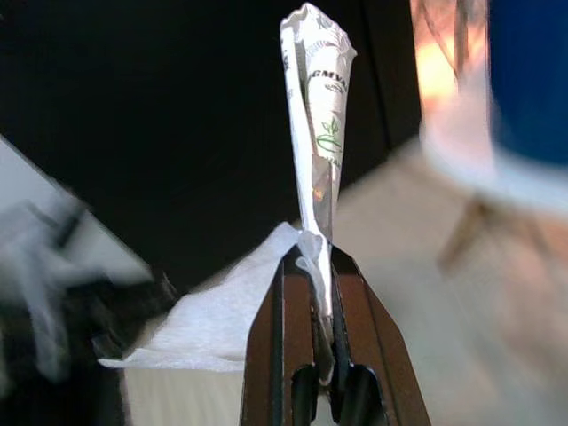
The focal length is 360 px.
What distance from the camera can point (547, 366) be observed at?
28.30 inches

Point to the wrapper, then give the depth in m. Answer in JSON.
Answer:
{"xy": [315, 107], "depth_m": 0.126}

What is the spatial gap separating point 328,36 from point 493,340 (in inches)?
32.30

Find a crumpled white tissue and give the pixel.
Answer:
(214,314)

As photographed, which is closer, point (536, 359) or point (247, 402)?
point (247, 402)

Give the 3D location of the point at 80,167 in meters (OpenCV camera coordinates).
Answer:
(-0.442, -0.079, 0.767)

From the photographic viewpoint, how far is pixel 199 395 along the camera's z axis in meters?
0.844

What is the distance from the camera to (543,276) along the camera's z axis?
760mm

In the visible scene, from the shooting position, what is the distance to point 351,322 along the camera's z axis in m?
0.073

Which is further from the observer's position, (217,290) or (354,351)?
(217,290)

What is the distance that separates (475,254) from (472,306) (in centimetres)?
12.5

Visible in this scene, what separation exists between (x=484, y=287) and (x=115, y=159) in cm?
86.6

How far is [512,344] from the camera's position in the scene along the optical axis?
0.737 m

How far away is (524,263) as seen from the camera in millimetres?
782

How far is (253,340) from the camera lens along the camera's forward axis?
0.070m

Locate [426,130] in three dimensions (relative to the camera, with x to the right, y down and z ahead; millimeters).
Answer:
(219, -114, 547)

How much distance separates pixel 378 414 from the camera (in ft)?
0.209

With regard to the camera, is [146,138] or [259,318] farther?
[146,138]
